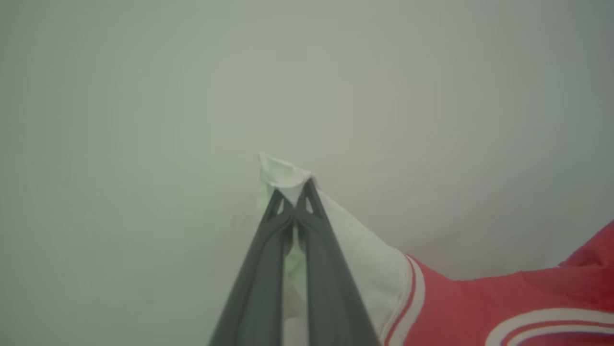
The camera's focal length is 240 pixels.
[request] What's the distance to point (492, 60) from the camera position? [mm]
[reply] 293
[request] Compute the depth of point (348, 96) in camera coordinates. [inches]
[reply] 9.6
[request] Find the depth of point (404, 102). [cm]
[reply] 25.9
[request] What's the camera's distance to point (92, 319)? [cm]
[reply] 28.7
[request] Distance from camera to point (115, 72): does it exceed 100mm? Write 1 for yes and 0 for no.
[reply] 1
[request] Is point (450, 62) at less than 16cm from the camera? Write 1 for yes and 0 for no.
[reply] 0
